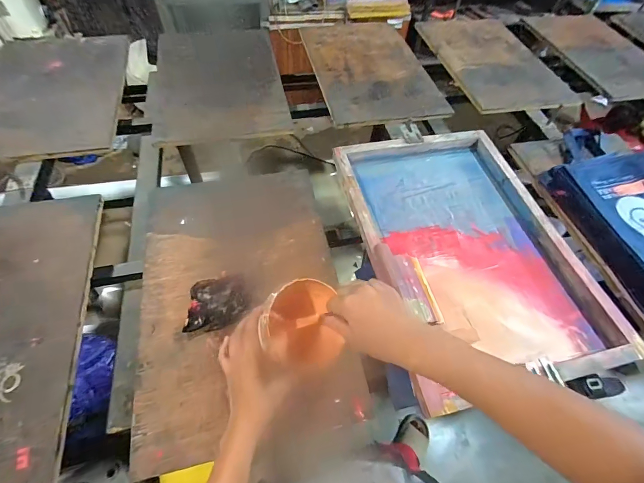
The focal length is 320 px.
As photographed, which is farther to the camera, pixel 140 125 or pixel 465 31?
pixel 465 31

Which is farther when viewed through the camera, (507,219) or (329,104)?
(329,104)

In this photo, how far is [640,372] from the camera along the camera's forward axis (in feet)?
5.130

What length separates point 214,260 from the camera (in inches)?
27.85

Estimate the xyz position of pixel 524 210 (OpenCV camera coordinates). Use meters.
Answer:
(0.505, -0.077, 0.796)

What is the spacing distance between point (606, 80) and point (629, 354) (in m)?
1.399

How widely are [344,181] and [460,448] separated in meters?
1.242

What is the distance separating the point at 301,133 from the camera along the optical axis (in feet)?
7.709

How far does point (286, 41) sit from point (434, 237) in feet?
6.195

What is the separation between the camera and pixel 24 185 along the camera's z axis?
80.9cm

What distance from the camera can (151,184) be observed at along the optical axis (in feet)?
3.060

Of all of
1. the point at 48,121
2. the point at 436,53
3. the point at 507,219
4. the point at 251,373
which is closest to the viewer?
the point at 251,373

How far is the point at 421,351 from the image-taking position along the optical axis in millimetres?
343

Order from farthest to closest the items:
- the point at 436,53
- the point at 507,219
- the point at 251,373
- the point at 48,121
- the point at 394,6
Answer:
the point at 394,6
the point at 436,53
the point at 48,121
the point at 507,219
the point at 251,373

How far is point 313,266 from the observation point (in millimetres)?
708

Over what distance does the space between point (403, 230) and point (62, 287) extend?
74.2 centimetres

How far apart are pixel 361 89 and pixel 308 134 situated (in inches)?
52.21

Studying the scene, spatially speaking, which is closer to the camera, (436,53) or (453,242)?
(453,242)

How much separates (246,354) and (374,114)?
86.8 centimetres

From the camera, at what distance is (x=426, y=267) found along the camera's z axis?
74.0cm

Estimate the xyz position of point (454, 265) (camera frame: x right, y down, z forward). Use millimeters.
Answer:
(309, 55, 748)

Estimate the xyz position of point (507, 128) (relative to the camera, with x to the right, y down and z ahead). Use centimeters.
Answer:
(67.0, -40.8, 115.3)

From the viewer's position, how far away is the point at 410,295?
2.051 feet
